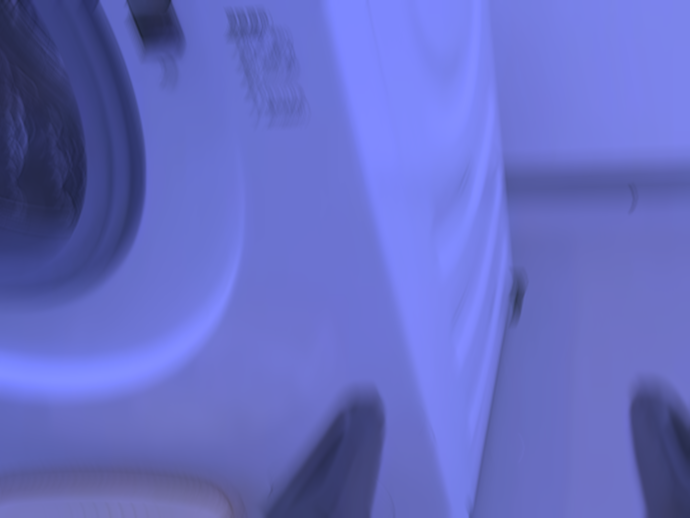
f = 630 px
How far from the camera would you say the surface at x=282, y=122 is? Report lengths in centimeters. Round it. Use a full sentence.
The depth of the surface at x=282, y=122 is 34 cm.
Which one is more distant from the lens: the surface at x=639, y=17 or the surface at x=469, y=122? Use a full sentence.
As for the surface at x=639, y=17 and the surface at x=469, y=122, the farther away is the surface at x=639, y=17.
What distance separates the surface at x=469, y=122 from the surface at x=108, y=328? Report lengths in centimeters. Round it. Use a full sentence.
The 3D distance between the surface at x=469, y=122 and the surface at x=108, y=328 comes to 33 cm.
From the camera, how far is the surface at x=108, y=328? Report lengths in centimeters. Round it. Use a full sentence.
From the viewpoint of this photo, the surface at x=108, y=328 is 51 cm away.
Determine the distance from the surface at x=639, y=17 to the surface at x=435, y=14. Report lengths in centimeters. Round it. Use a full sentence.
The surface at x=639, y=17 and the surface at x=435, y=14 sit about 52 cm from each other.
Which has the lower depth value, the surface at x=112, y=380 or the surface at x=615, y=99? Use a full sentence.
In the comparison between the surface at x=112, y=380 and the surface at x=615, y=99, the closer to the camera is the surface at x=112, y=380.
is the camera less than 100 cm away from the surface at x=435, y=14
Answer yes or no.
Yes.
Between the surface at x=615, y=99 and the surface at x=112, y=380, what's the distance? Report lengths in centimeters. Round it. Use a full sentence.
The straight-line distance between the surface at x=615, y=99 and the surface at x=112, y=380 is 75 cm.
